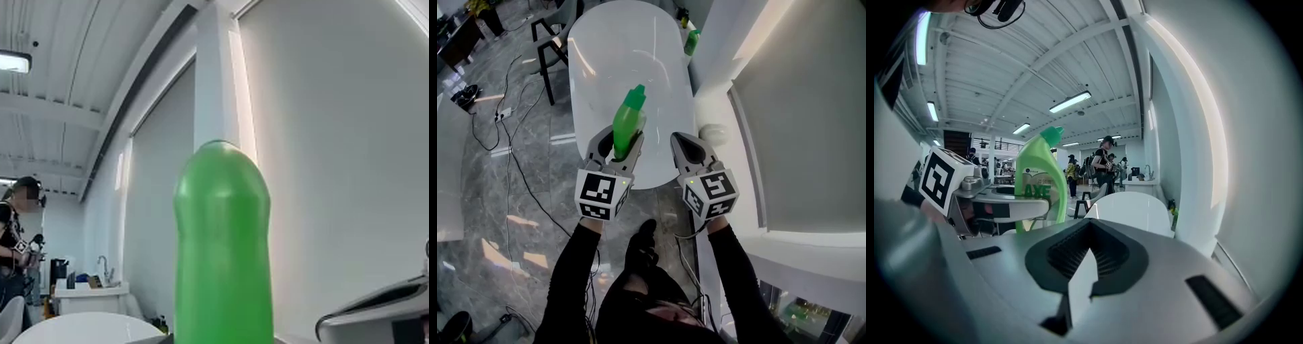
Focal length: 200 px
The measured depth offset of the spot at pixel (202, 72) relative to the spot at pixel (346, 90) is 473 mm.
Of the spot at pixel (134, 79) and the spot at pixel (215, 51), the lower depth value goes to the spot at pixel (215, 51).
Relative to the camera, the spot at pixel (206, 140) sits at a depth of 895 mm.
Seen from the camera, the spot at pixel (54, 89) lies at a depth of 2063 mm.
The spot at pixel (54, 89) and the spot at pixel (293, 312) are 3012 mm apart.
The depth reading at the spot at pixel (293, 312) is 523 mm.
